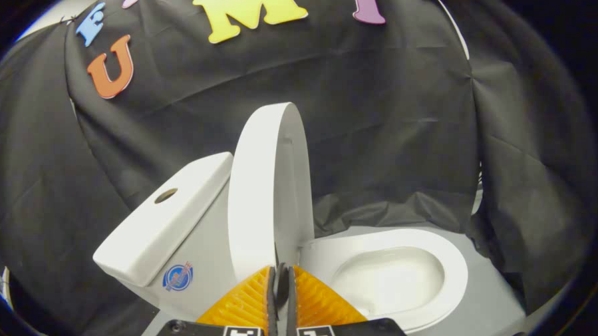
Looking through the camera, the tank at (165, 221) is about 9.6 inches away.
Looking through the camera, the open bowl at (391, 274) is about 18.4 inches away.
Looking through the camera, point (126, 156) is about 35.7 inches away.
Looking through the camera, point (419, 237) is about 17.8 inches away.
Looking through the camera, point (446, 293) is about 11.3 inches away.
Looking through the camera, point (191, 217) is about 11.4 inches away.
